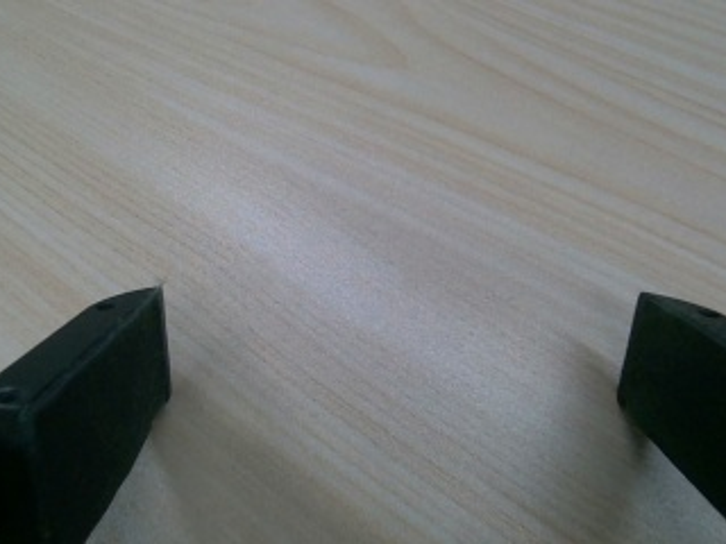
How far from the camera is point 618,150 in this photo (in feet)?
0.427

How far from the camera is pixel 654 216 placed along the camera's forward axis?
4.76 inches

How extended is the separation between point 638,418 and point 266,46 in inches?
5.28

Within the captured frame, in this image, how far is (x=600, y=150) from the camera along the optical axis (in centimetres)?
13.0

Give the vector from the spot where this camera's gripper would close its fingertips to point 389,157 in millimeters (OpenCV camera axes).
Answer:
(2, -36, 14)

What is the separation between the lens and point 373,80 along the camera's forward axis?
0.459ft

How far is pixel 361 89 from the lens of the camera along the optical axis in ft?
0.452

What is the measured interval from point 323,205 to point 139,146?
0.170 feet

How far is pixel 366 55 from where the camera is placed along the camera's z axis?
14.4cm

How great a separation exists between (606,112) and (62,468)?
146mm

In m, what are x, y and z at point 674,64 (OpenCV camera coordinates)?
(0.091, -0.061, 0.147)

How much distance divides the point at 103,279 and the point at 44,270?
0.014 m

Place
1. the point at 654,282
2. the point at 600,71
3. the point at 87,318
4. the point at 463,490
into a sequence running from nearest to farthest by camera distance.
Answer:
the point at 87,318 < the point at 463,490 < the point at 654,282 < the point at 600,71

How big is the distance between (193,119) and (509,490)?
0.116 m

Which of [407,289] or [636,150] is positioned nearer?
[407,289]

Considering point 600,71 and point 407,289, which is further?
point 600,71

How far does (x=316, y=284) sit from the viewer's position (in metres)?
0.109

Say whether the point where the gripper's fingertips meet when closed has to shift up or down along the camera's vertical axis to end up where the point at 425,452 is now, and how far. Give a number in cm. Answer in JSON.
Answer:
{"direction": "down", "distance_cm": 2.8}

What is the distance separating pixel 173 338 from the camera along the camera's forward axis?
0.102 meters

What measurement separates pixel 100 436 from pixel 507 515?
69mm

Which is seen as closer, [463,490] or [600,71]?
[463,490]

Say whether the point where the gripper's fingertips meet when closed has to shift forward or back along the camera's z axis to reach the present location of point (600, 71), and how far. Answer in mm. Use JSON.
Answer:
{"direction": "forward", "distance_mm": 32}

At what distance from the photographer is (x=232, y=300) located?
107 mm

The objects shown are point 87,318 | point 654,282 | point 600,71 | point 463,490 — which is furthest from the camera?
point 600,71

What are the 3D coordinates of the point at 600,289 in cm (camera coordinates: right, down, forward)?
(5.2, 0.4, 11.1)

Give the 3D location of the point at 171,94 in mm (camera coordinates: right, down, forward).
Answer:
(-53, -50, 135)

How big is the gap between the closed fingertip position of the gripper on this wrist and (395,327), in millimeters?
9
